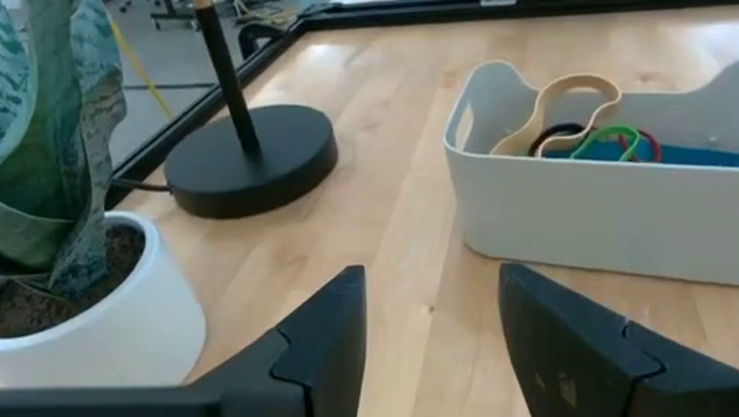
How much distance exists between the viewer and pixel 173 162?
427 millimetres

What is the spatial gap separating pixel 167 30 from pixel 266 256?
4541 mm

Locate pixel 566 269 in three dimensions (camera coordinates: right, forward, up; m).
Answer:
(0.121, 0.288, -0.037)

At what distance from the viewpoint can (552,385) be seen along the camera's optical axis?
3.12 inches

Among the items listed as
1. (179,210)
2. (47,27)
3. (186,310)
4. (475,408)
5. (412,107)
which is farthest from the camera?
(412,107)

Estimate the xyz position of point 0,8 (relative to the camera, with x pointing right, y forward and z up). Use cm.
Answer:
(-14.8, 19.2, 8.1)

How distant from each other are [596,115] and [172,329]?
0.989 feet

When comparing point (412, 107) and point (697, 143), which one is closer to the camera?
point (697, 143)

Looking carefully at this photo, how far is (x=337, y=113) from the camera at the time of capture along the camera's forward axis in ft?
1.67

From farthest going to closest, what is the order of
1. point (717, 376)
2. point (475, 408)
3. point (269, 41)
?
1. point (269, 41)
2. point (475, 408)
3. point (717, 376)

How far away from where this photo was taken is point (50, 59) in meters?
0.16

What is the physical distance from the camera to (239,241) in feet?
1.20

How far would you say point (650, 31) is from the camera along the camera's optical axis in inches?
21.89

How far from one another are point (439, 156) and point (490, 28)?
334 millimetres

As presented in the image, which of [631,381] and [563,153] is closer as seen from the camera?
[631,381]

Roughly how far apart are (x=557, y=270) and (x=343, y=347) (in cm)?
24.2

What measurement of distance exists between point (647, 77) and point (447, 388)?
398 mm

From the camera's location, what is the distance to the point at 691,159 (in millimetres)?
324

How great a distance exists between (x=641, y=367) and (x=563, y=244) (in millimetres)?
229

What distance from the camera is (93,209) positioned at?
0.701 ft

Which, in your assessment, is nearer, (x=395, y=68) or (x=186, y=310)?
(x=186, y=310)

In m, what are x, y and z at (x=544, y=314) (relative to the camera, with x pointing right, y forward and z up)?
(0.030, 0.080, -0.018)

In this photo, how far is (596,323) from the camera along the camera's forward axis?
7.3 centimetres
